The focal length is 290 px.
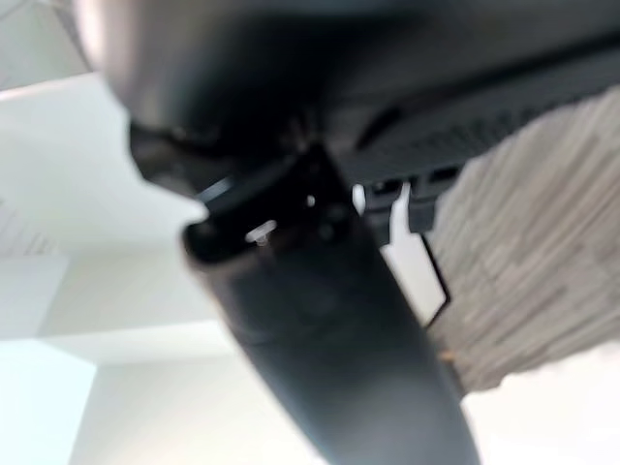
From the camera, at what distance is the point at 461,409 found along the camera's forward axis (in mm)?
70

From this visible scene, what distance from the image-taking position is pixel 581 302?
36.76 inches

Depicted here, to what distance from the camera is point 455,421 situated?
6.7 centimetres

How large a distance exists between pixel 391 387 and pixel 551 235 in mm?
1281

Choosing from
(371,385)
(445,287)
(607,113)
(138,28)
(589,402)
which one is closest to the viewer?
(138,28)

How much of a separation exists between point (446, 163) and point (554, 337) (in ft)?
4.416

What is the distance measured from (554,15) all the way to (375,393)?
0.234 ft

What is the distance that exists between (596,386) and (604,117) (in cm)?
89.3

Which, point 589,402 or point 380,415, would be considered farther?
point 589,402

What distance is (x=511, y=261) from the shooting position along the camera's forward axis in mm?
1237

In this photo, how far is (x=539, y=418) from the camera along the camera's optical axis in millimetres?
330

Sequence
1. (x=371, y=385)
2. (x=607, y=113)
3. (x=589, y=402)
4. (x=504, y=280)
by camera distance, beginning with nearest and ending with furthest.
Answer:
(x=371, y=385)
(x=589, y=402)
(x=607, y=113)
(x=504, y=280)

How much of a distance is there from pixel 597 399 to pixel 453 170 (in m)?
0.353

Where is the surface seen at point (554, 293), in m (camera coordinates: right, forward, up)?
(0.868, 1.037, -0.175)

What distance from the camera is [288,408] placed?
6.2cm

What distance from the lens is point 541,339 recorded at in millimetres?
1115

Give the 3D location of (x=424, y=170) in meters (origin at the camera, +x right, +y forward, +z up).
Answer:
(0.030, 0.075, 0.019)

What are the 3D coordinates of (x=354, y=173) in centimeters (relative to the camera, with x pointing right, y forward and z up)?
(1.1, 7.4, 1.8)

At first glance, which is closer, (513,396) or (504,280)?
(513,396)

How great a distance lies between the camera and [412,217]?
0.177 meters

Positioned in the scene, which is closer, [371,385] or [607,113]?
[371,385]

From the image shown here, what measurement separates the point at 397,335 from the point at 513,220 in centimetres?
142.0

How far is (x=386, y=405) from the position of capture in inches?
2.47
